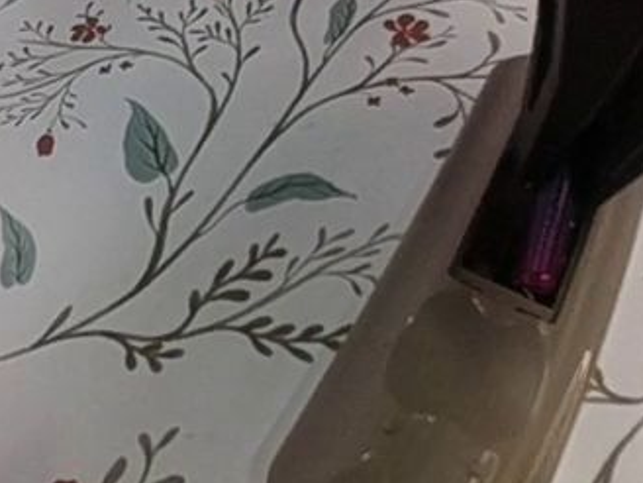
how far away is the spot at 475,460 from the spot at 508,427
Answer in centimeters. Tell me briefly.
About 1cm, straight-line.
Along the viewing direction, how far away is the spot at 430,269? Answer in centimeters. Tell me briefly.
Approximately 13cm.
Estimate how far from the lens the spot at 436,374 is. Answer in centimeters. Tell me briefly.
Close to 12cm.
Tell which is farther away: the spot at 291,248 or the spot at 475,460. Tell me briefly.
The spot at 291,248 is farther.
